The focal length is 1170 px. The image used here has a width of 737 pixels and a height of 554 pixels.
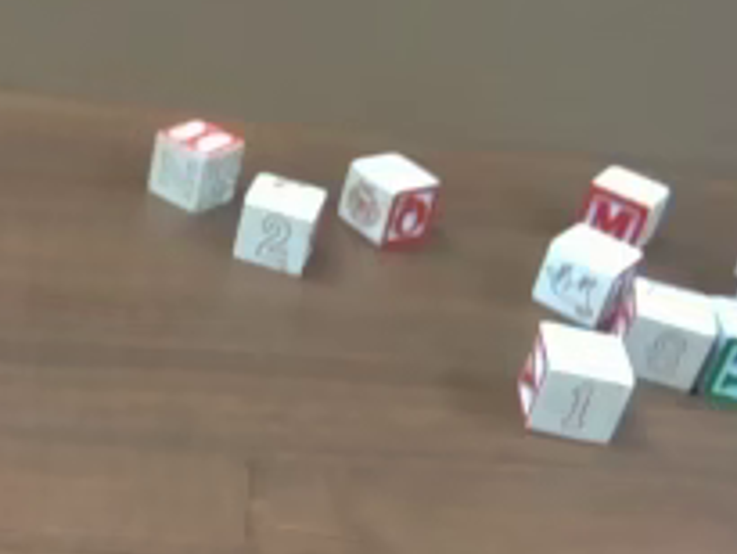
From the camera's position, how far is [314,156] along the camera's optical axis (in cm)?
61.3

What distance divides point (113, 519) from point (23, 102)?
310 mm

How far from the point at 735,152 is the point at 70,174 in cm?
38.4

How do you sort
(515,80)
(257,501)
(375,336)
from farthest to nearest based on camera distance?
(515,80) > (375,336) > (257,501)

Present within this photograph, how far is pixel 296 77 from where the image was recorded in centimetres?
62.9

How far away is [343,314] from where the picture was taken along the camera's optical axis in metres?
0.482

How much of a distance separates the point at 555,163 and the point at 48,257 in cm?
31.3

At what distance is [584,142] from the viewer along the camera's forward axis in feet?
2.253

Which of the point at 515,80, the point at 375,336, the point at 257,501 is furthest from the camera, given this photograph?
the point at 515,80

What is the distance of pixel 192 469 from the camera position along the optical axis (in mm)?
377

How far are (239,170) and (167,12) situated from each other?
112mm

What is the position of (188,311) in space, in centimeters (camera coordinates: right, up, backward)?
(-7.2, -1.3, -45.7)

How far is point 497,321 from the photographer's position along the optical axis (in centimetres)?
50.6

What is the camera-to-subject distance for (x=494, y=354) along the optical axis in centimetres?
48.5

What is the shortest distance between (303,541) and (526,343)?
0.547ft

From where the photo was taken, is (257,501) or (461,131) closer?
(257,501)

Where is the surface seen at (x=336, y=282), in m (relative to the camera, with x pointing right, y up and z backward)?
(-0.016, -0.002, -0.504)

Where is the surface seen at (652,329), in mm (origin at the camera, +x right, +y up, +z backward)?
(106, -20, -482)

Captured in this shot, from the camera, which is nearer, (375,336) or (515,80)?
(375,336)

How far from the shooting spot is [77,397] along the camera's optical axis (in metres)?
0.392

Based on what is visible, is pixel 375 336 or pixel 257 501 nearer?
pixel 257 501

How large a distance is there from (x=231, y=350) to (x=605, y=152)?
0.326 meters

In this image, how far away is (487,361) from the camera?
47.9 centimetres
